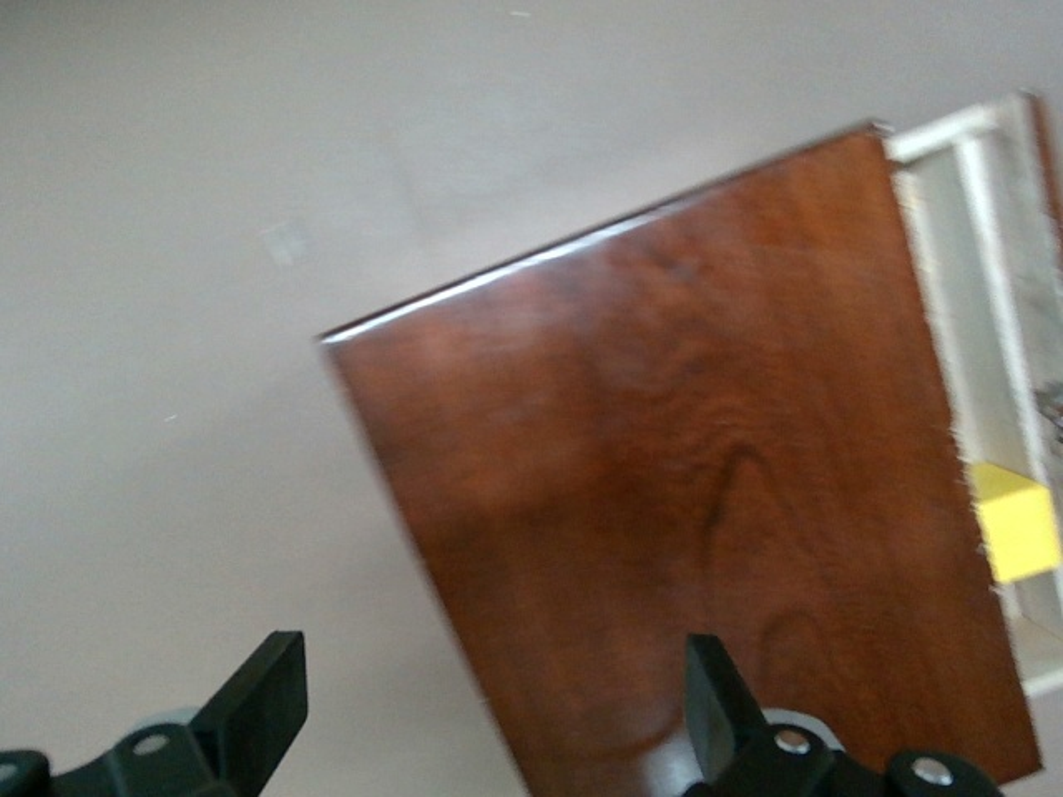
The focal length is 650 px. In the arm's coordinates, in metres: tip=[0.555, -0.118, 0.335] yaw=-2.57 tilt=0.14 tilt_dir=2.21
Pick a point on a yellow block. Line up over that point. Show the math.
Yellow block: pixel (1014, 505)
Where the gripper would land: (510, 478)
Gap right in the image ~ 0.273 m
Gap up in the image ~ -0.039 m
Image right, in the arm's axes = (cos(yaw), sin(yaw)) = (cos(-2.57), sin(-2.57)) = (-0.841, -0.541)
Image up, in the arm's axes = (-sin(yaw), cos(yaw)) = (0.541, -0.841)
Move = gap right * image right + gap up * image up = 0.273 * (-0.841, -0.541) + (-0.039) * (0.541, -0.841) = (-0.251, -0.115) m
Target = tip + move = (0.555, -0.118) + (-0.251, -0.115) = (0.304, -0.233) m
Distance to move = sqrt((-0.251)**2 + (-0.115)**2) = 0.276 m
Lined up to begin with (within 0.02 m)? 0.276 >= 0.02, so no
